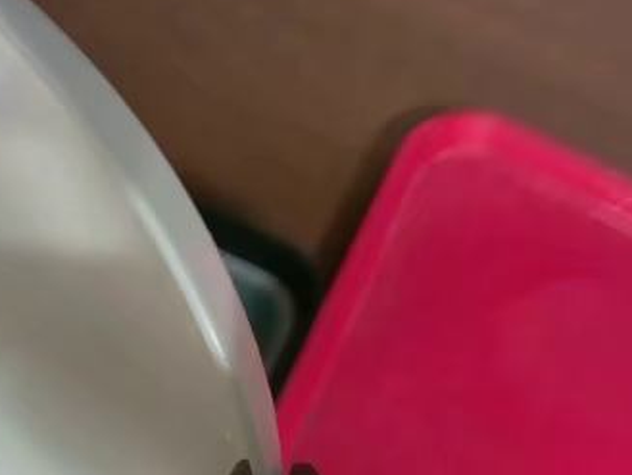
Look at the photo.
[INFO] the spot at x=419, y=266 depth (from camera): 32.3 centimetres
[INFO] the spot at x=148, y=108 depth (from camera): 33.4 centimetres
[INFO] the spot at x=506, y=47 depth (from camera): 40.7 centimetres
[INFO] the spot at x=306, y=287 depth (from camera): 29.3 centimetres
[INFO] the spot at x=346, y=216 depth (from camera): 33.1 centimetres
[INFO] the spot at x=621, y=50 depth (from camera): 42.6 centimetres
